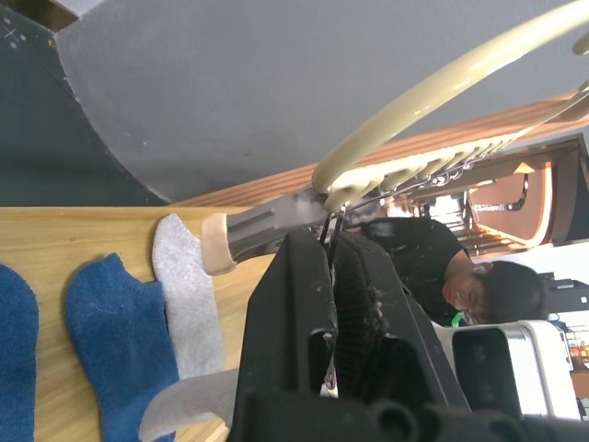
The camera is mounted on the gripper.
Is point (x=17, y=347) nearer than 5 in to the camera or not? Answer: no
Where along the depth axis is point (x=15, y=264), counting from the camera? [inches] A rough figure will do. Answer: Around 9 in.
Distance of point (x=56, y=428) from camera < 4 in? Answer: no
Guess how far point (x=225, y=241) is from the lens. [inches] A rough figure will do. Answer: The camera is 4 in from point (x=225, y=241).
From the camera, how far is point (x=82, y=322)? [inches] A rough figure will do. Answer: I'd estimate 10 in.
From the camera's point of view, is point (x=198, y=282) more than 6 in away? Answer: yes
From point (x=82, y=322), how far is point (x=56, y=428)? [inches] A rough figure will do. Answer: Just about 3 in.
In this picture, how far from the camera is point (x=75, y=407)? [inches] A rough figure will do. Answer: Its depth is about 10 in.
